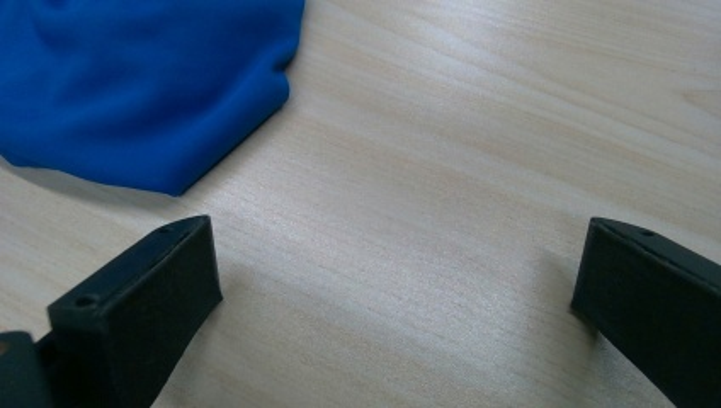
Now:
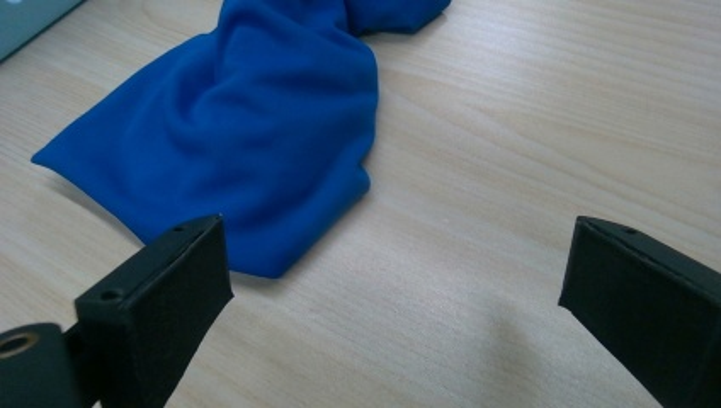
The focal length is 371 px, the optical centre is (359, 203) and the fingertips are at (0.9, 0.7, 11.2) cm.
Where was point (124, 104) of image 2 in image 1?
out of view
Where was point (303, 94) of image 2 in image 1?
out of view
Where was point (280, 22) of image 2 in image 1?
out of view
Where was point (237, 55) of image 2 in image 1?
out of view
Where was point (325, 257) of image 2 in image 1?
[236, 173]
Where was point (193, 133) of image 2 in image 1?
[64, 25]
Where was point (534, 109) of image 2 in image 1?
[498, 21]
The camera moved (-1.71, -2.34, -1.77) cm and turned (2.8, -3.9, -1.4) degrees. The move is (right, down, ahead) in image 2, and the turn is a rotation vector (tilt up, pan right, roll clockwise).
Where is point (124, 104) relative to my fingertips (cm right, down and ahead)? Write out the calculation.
Match in image 1: out of view, so can't triangulate
Depth ≈ 15.8 cm
Right of the camera = (x - centre x) × depth / focal length = (124 - 359) × 15.8 / 371 = -10.0 cm
Down from the camera = (y - centre y) × depth / focal length = (104 - 203) × 15.8 / 371 = -4.2 cm
From the fingertips = (right, down, depth) - fingertips = (-10.0, -4.2, 15.8) - (0.9, 0.7, 11.2) = (-10.9, -4.9, 4.6) cm
Between the fingers? no
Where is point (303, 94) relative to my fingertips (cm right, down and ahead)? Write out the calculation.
Match in image 1: out of view, so can't triangulate
Depth ≈ 13.4 cm
Right of the camera = (x - centre x) × depth / focal length = (303 - 359) × 13.4 / 371 = -2.0 cm
Down from the camera = (y - centre y) × depth / focal length = (94 - 203) × 13.4 / 371 = -3.9 cm
From the fingertips = (right, down, depth) - fingertips = (-2.0, -3.9, 13.4) - (0.9, 0.7, 11.2) = (-2.9, -4.6, 2.2) cm
Between the fingers? no
